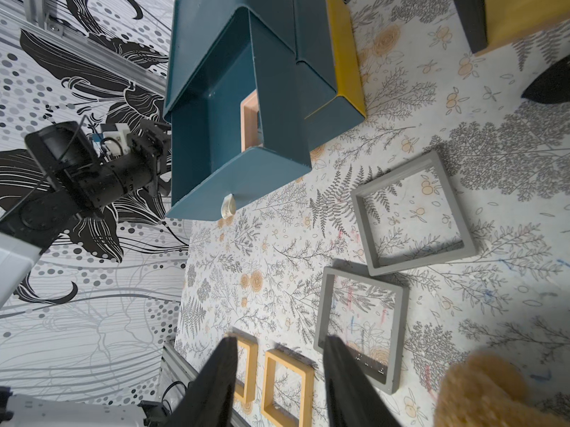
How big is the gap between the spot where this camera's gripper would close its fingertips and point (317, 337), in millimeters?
269

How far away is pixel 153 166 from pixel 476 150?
1.578 feet

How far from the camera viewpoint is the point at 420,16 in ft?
1.055

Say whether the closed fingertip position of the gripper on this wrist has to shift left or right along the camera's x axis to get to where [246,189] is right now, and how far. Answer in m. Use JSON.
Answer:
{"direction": "left", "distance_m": 0.038}

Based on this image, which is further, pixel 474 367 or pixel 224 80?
pixel 224 80

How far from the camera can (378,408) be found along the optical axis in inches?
2.42

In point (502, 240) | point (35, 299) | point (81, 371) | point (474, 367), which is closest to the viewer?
point (474, 367)

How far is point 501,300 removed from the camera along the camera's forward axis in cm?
22.5

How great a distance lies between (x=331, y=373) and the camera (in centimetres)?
8.1

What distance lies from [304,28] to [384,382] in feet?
1.255

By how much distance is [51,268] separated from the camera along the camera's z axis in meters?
0.571

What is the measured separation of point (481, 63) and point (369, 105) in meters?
0.128

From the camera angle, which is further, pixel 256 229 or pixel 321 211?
pixel 256 229

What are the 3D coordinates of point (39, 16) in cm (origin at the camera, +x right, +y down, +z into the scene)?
(-53.8, -40.2, 50.8)

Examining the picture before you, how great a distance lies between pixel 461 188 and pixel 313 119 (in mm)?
196

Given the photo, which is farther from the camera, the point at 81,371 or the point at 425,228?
the point at 81,371

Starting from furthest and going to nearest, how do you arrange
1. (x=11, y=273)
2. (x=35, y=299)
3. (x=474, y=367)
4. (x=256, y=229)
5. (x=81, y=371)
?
(x=81, y=371) > (x=35, y=299) > (x=256, y=229) > (x=11, y=273) > (x=474, y=367)

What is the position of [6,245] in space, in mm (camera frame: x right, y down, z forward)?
(-362, 39, 301)

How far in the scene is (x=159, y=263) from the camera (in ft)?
2.444

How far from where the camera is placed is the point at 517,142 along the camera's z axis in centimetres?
23.4

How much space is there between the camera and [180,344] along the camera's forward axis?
0.675 meters

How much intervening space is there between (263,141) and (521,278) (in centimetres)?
25.2

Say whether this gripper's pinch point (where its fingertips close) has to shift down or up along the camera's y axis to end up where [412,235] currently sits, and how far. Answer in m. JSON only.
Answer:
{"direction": "up", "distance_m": 0.026}

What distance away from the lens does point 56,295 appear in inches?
22.83

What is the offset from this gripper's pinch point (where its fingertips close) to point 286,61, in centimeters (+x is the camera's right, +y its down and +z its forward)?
(0.2, -18.8, 13.6)

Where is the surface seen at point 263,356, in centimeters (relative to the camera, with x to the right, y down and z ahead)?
(-3.9, 24.1, 43.1)

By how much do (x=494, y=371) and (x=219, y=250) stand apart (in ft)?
1.723
